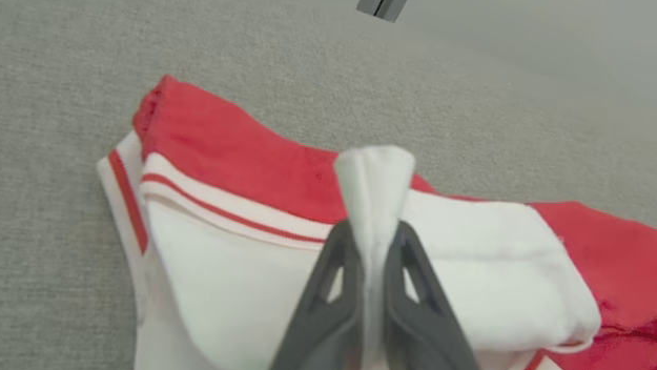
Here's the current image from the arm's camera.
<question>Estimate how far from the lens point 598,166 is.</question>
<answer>Roughly 35.7 cm.</answer>
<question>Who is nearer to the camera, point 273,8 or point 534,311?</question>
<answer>Point 534,311.</answer>
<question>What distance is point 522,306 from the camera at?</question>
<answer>Roughly 14.4 cm.</answer>
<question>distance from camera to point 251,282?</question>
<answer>Roughly 15.2 cm.</answer>
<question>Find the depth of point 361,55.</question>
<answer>Roughly 34.1 cm.</answer>
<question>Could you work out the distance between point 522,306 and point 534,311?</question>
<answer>Roughly 0.4 cm.</answer>
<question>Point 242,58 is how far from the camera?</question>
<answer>Roughly 28.1 cm.</answer>
